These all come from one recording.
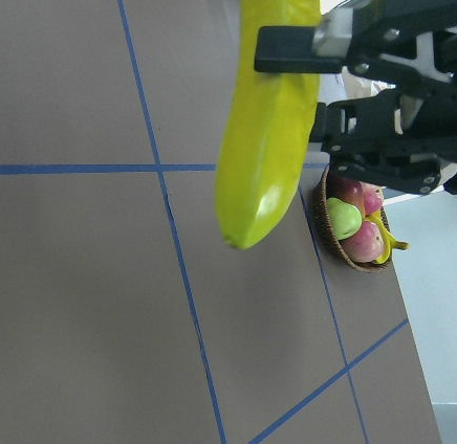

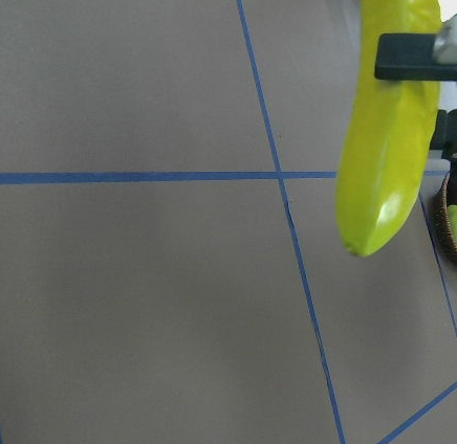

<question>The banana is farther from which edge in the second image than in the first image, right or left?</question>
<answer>left</answer>
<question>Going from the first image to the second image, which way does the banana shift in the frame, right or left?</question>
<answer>right</answer>
